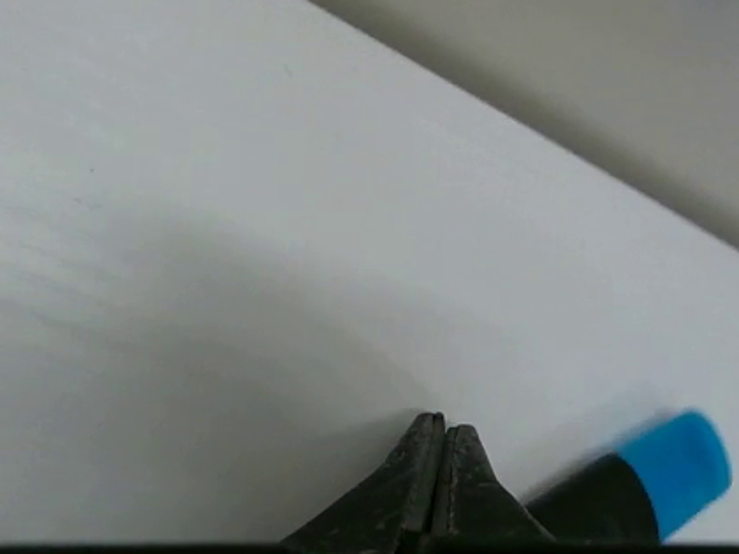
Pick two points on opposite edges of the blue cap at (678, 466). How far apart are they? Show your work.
True size ≈ 2.3 cm
Opposite edges: (658, 426), (701, 509)
Size in the image = √((701 - 658)² + (509 - 426)²) = 93 px
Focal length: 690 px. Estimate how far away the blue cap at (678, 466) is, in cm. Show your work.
Distance from the camera = focal length × true size / size in the image = 690 × 2.3 / 93 = 17.1 cm
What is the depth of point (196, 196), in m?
0.130
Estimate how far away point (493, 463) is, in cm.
16.0
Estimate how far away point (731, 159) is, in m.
0.188
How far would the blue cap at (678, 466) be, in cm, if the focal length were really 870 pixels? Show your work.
Distance from the camera = focal length × true size / size in the image = 870 × 2.3 / 93 = 21.5 cm
